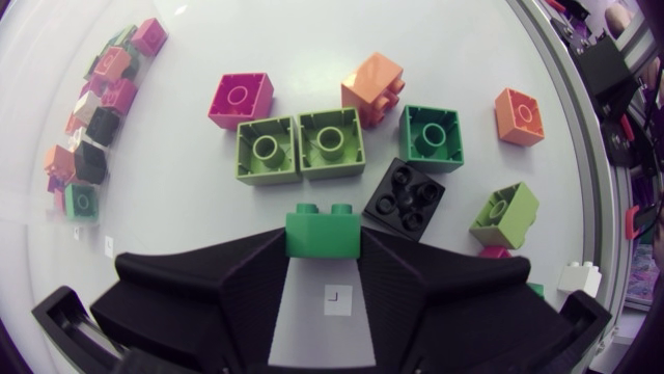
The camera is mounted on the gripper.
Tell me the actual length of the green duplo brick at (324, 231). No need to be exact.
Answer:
3 cm
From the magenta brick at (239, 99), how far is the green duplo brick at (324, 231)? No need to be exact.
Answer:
10 cm
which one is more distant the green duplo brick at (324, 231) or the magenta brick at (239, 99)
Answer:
the magenta brick
